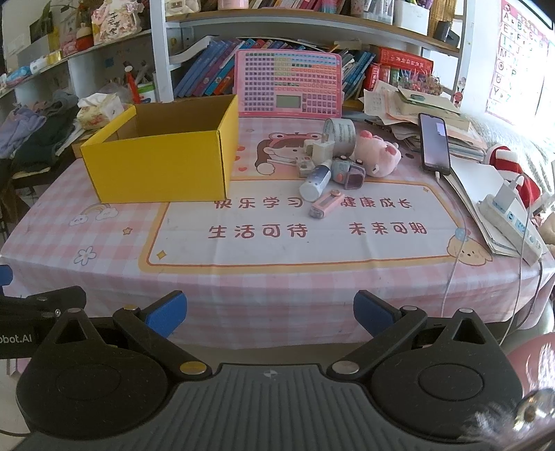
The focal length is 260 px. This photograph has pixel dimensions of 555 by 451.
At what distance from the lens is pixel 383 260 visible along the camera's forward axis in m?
0.32

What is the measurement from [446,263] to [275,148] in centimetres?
40.3

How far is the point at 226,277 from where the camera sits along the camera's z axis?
0.980 ft

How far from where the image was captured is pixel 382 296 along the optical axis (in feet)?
0.96

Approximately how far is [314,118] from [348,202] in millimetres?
401

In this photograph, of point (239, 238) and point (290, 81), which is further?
point (290, 81)

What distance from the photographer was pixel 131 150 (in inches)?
13.02

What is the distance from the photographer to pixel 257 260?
31.8 cm

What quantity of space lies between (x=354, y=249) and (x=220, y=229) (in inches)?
7.29

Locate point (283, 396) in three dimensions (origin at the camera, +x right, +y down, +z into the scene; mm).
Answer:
(3, 35, 47)

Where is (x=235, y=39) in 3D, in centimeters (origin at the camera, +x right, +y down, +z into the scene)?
(-10.2, -59.0, 63.5)

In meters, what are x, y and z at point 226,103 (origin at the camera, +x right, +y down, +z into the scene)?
(-0.086, -0.262, 0.480)

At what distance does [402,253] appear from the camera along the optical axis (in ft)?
1.07

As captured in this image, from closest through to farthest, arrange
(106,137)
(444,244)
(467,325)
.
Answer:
(467,325) → (444,244) → (106,137)

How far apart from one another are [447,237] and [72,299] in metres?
0.47

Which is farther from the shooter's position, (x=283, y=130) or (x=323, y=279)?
(x=283, y=130)

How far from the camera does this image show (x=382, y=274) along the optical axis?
0.30 metres

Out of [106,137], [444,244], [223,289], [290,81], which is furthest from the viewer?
[290,81]

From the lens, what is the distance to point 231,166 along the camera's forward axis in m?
0.44

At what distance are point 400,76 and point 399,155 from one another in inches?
21.56

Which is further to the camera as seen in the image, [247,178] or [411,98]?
[411,98]

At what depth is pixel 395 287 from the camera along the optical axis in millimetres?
288

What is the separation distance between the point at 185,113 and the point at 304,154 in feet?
0.88
